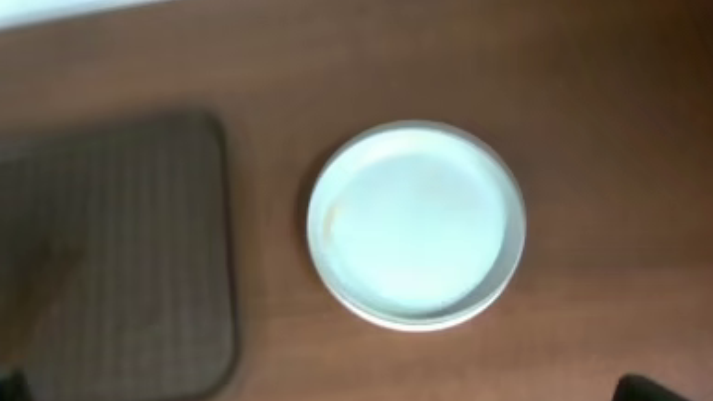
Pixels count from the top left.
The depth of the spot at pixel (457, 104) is 60 centimetres.
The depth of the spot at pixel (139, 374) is 50 centimetres.
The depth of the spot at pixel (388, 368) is 50 centimetres.
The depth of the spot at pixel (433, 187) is 56 centimetres.
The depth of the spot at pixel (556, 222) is 54 centimetres.
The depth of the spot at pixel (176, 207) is 56 centimetres.
